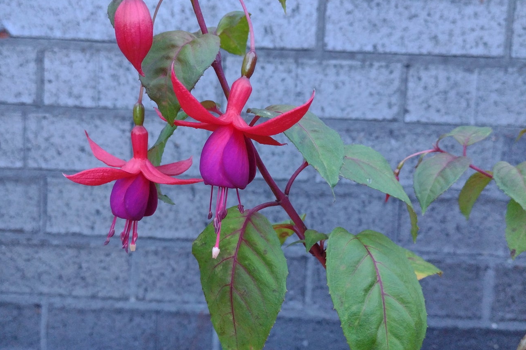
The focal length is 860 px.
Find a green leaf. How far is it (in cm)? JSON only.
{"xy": [376, 303], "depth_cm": 34.9}
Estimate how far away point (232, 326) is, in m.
0.374
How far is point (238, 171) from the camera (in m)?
0.317
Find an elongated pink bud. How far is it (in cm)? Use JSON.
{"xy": [133, 25], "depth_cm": 32.0}
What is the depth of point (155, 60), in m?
0.336
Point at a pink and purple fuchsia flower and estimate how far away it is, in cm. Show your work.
Position in the image: (230, 142)
Edges: (216, 257), (240, 77)
Size in the image = sqrt((240 - 216)^2 + (257 - 77)^2) = 182 px
Actual size: about 6.7 cm
Depth = focal length * actual size / size in the image = 860 * 6.7 / 182 = 31.7 cm
